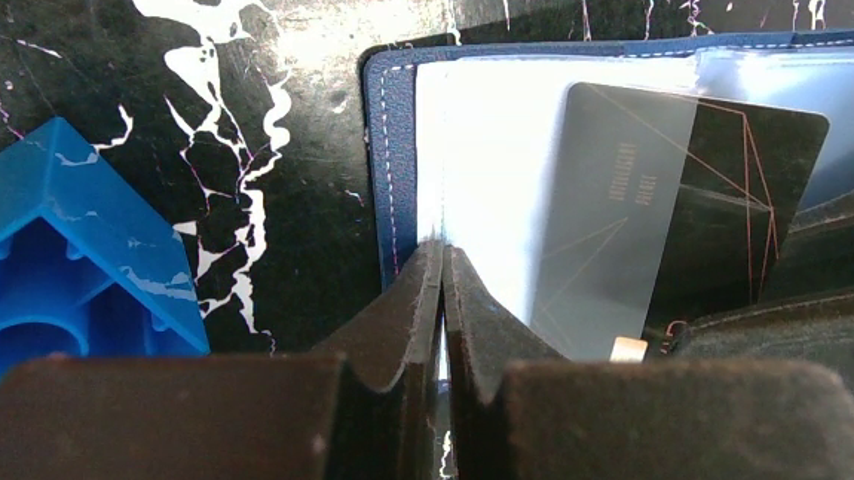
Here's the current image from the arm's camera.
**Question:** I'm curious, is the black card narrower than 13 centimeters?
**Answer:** yep

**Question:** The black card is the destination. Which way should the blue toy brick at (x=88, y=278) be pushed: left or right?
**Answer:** right

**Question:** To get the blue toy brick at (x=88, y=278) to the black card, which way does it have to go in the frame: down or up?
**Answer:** up

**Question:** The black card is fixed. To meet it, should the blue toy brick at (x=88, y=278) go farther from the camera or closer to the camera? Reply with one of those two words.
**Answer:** farther

